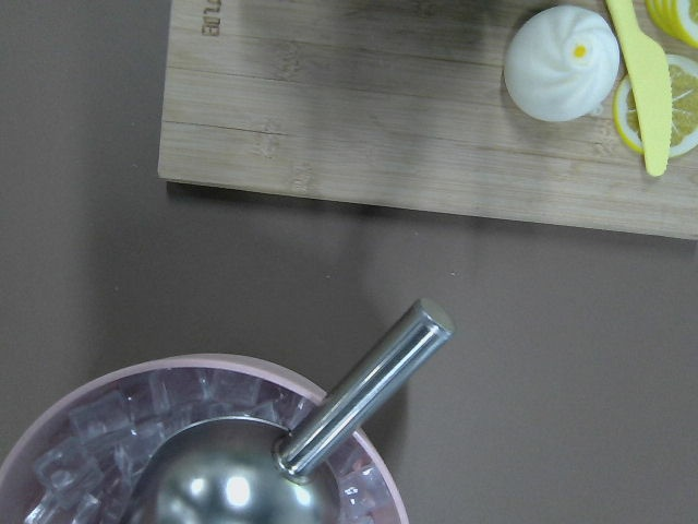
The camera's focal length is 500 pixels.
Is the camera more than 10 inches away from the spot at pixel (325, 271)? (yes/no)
Yes
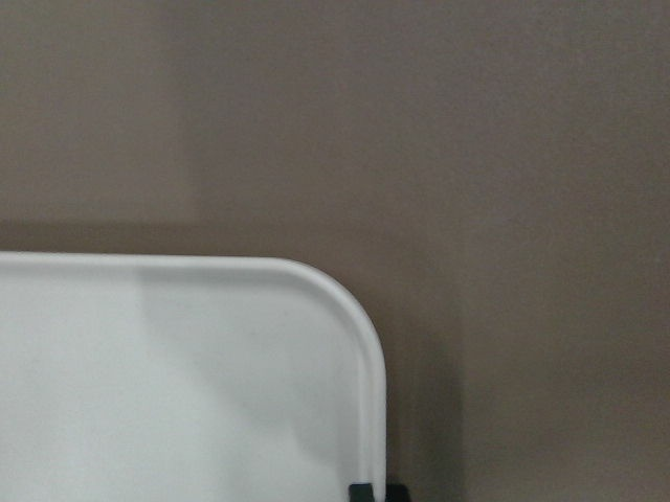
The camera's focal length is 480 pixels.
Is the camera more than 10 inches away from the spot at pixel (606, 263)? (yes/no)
No
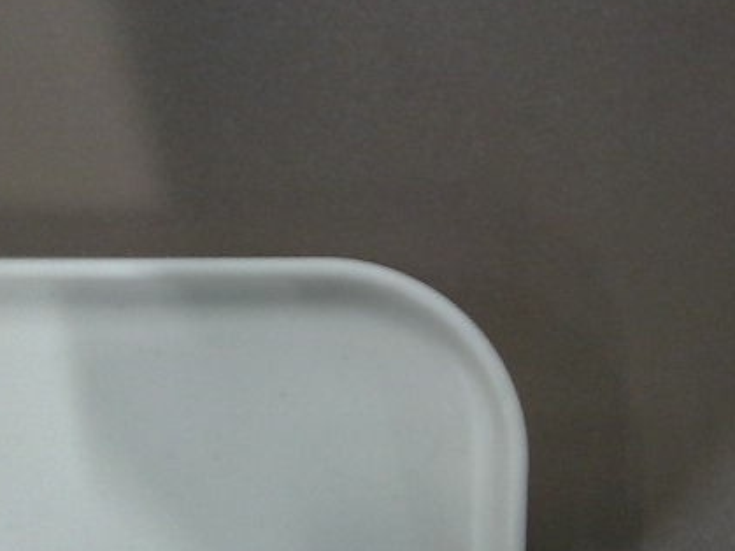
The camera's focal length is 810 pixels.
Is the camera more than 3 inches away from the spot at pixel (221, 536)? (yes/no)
Yes
